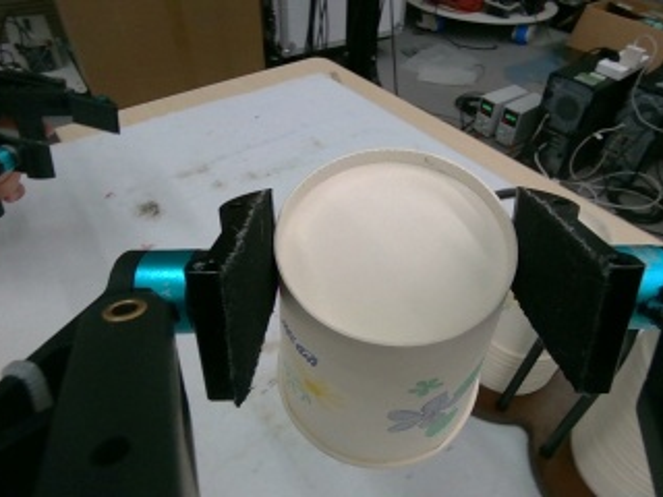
Prompt: Could you check which is nearer to the camera, the point at (x=647, y=114) or the point at (x=643, y=363)?
Response: The point at (x=643, y=363).

Prompt: Say which is more distant from the camera: the point at (x=197, y=100) or the point at (x=436, y=458).
Response: The point at (x=197, y=100).

Prompt: what's the real distance the point at (x=436, y=458) to the point at (x=521, y=152)
Response: About 163.7 cm.

